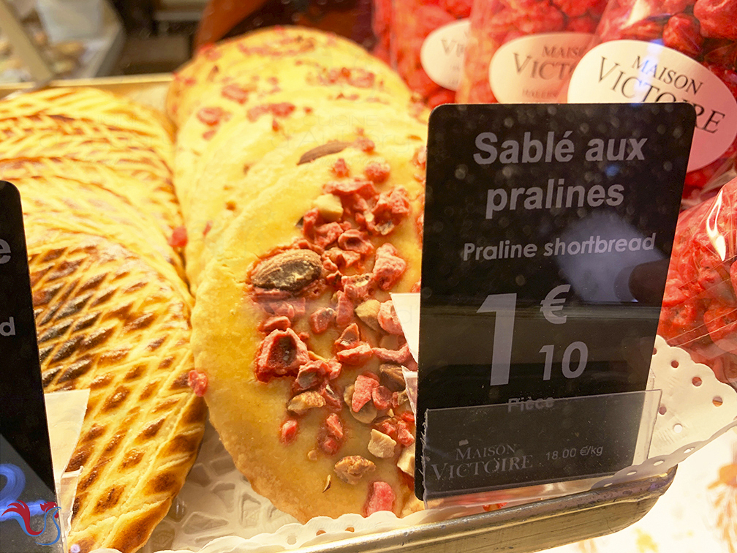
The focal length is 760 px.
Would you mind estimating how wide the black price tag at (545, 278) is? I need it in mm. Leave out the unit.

52

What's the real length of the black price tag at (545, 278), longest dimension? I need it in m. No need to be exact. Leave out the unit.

0.08

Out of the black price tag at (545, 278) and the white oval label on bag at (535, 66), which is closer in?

black price tag

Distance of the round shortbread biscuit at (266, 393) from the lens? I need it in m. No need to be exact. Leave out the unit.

0.19

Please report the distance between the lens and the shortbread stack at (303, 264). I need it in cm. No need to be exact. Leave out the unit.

19

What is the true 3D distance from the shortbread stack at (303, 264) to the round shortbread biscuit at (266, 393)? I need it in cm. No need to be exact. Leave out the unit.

3

